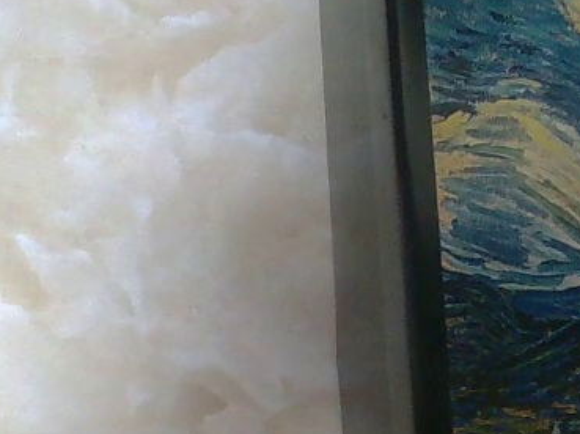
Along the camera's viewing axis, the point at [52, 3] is 18cm out.
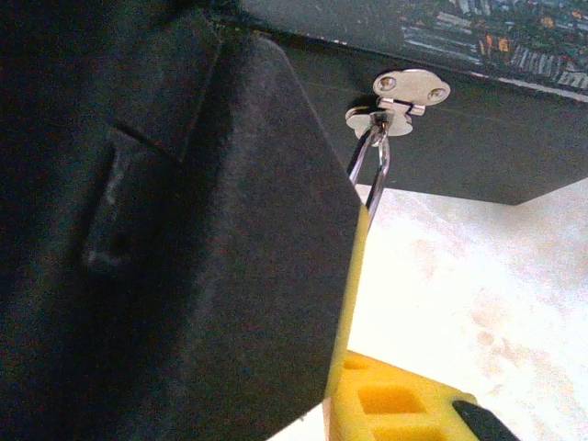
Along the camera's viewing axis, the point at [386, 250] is 17cm out.
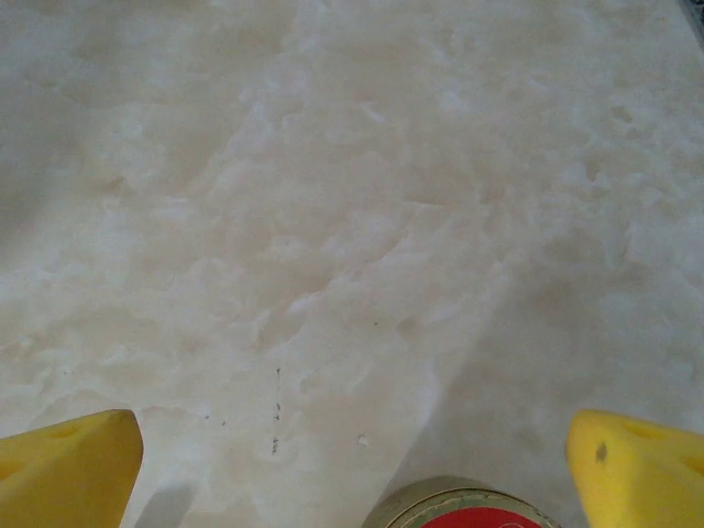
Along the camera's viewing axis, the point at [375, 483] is 20cm out.
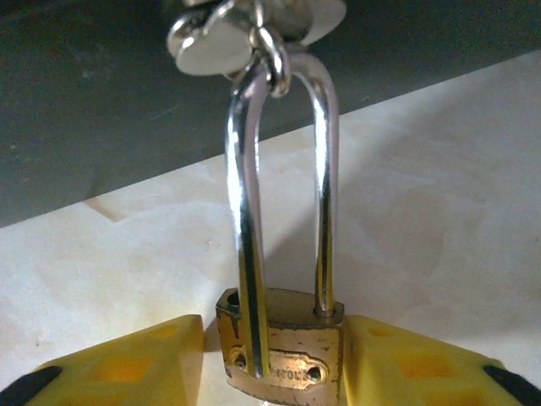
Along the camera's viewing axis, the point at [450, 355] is 7cm out.
